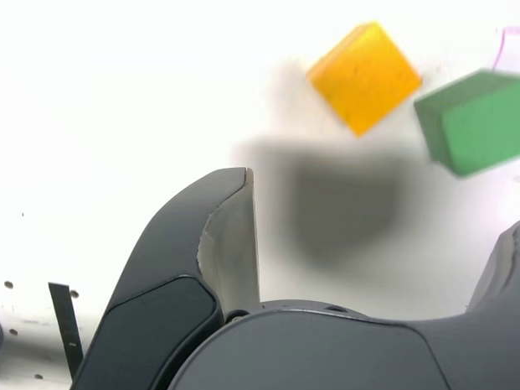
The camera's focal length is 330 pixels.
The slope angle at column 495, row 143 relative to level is 3°.
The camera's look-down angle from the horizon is 64°.
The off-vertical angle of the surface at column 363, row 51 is 84°.
